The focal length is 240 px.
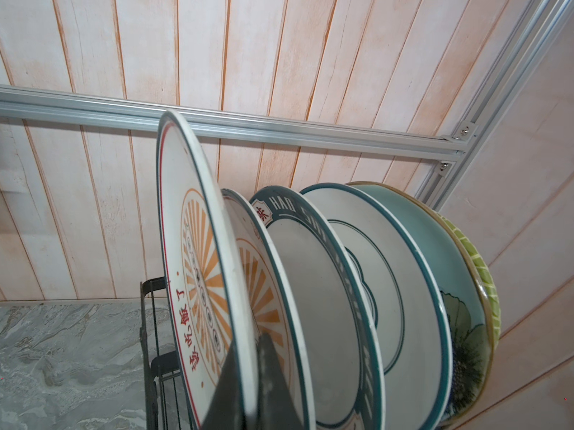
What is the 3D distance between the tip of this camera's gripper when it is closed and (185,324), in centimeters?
12.2

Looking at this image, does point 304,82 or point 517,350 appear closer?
point 304,82

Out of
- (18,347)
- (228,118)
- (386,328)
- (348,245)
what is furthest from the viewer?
(18,347)

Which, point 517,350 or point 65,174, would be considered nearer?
point 65,174

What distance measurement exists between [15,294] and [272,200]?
60.7cm

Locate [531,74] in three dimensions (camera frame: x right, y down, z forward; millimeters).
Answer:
(350, -193, 412)

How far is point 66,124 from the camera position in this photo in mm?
307

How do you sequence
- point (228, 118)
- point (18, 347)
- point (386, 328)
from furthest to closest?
point (18, 347) → point (228, 118) → point (386, 328)

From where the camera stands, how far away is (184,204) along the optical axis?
16.1 centimetres

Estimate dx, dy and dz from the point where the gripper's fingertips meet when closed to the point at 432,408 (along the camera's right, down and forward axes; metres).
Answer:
(0.098, 0.055, 0.061)

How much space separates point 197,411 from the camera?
16.4 cm

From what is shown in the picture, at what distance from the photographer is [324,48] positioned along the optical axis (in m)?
0.36

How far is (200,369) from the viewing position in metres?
0.17

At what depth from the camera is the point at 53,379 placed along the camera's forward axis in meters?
0.34

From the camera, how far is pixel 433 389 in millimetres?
155

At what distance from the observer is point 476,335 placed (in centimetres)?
17.5

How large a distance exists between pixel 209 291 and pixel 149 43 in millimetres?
327

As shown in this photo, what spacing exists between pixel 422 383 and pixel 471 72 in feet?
1.50

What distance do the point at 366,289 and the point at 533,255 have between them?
0.35 metres

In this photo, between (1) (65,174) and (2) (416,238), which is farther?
(1) (65,174)

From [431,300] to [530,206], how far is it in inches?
15.00

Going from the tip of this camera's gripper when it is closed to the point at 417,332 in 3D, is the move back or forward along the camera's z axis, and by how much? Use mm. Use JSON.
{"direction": "forward", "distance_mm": 77}

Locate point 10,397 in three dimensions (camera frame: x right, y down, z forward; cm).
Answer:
(-41.8, 26.2, 30.4)

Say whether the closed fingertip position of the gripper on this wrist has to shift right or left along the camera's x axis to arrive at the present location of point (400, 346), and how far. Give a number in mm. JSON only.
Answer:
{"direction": "right", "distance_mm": 95}

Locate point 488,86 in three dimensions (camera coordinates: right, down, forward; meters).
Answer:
(0.310, -0.190, 0.432)

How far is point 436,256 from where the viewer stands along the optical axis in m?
0.19

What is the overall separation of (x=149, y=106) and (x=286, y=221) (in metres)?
0.25
